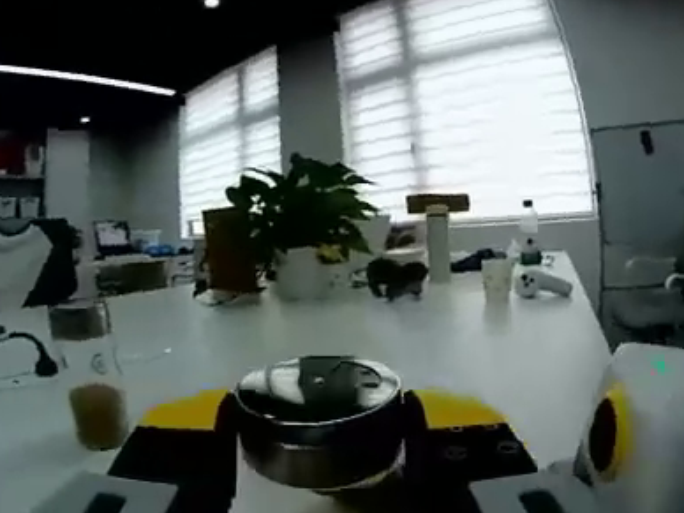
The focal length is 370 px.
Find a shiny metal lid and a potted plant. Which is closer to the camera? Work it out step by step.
Shiny metal lid: pixel (318, 388), depth ~ 11.3 cm
Potted plant: pixel (302, 212), depth ~ 92.0 cm
Compare the depths: 11.3 < 92.0
Closer to the camera: shiny metal lid
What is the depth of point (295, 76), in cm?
305.1
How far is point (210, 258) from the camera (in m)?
1.110
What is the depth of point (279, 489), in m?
0.095
